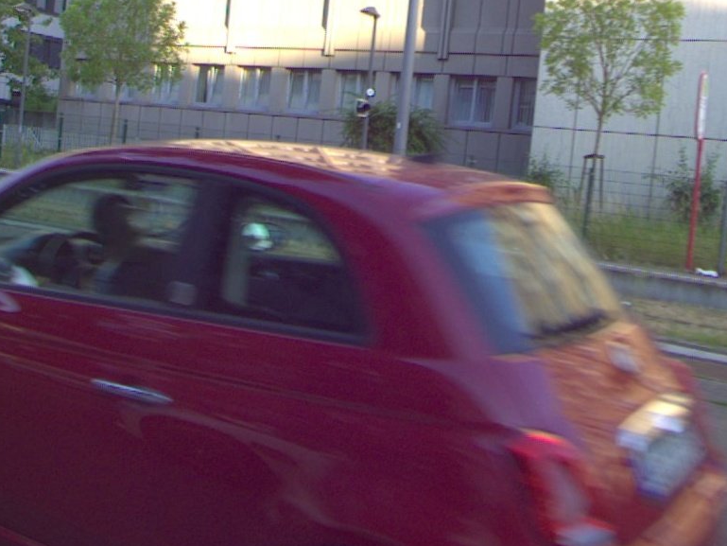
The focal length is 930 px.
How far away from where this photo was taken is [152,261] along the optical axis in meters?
3.01

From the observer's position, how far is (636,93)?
787 inches

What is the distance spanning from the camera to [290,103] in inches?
1302

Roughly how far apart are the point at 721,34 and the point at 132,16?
668 inches

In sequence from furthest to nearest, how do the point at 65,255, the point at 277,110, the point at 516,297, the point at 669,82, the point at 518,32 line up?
1. the point at 277,110
2. the point at 518,32
3. the point at 669,82
4. the point at 65,255
5. the point at 516,297

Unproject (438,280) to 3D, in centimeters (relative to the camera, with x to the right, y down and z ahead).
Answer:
(18, 1, 229)

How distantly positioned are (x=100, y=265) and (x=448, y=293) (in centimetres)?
117

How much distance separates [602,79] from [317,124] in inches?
444

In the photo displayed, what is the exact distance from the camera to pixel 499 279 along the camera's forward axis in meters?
2.41

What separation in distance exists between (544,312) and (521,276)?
7.2 inches

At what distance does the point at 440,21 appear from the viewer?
29.4 m

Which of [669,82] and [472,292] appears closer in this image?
[472,292]

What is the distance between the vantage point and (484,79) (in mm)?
28986

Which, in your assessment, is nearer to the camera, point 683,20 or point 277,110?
point 683,20

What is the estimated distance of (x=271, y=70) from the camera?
109 ft

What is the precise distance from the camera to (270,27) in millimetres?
32917

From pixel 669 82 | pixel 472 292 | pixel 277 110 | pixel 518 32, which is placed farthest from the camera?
pixel 277 110

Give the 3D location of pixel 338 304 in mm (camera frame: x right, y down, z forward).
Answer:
(-84, 98, 3171)

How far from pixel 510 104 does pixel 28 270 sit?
2611cm

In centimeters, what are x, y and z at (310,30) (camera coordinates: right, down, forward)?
(-185, -813, 3194)

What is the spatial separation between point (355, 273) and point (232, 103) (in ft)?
107

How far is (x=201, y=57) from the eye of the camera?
34565 mm

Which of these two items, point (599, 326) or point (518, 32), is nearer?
point (599, 326)
